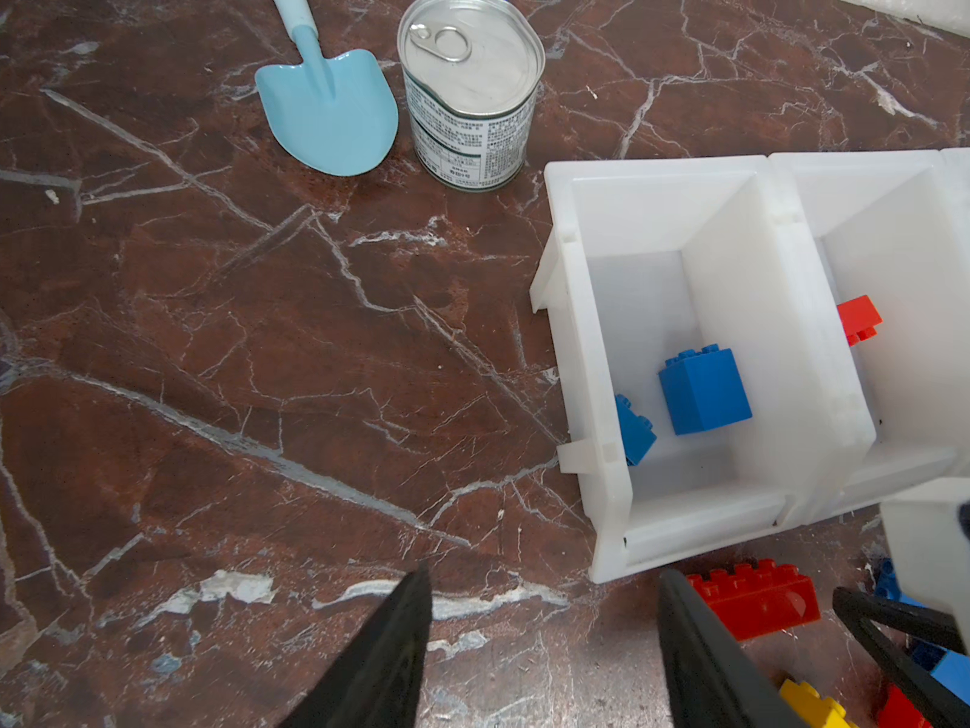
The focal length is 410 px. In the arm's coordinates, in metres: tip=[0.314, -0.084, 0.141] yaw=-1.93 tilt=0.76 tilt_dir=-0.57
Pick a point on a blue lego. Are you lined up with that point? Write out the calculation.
Blue lego: at (701, 383)
Spot straight below the gripper: (490, 535)
Offset right in the image ≈ 0.112 m
Offset up in the image ≈ 0.074 m
Image right, in the arm's axes = (cos(yaw), sin(yaw)) = (cos(-1.93), sin(-1.93)) = (-0.352, -0.936)
Image up, in the arm's axes = (-sin(yaw), cos(yaw)) = (0.936, -0.352)
Move = offset right × image right + offset up × image up = 0.112 × (-0.352, -0.936) + 0.074 × (0.936, -0.352) = (0.030, -0.131) m
New position = tip + move = (0.314, -0.084) + (0.030, -0.131) = (0.344, -0.215) m
Length of the move = √(0.030² + (-0.131)²) = 0.134 m
Lined up (within 0.02 m)? 0.134 ≥ 0.02, so no
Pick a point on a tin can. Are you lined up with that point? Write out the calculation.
Tin can: at (470, 43)
Spot straight below the gripper: (490, 535)
Offset right in the image ≈ -0.023 m
Offset up in the image ≈ 0.237 m
Image right, in the arm's axes = (cos(yaw), sin(yaw)) = (cos(-1.93), sin(-1.93)) = (-0.352, -0.936)
Image up, in the arm's axes = (-sin(yaw), cos(yaw)) = (0.936, -0.352)
Move = offset right × image right + offset up × image up = -0.023 × (-0.352, -0.936) + 0.237 × (0.936, -0.352) = (0.230, -0.062) m
New position = tip + move = (0.314, -0.084) + (0.230, -0.062) = (0.544, -0.146) m
Length of the move = √(0.230² + (-0.062)²) = 0.238 m
Lined up (within 0.02 m)? 0.238 ≥ 0.02, so no
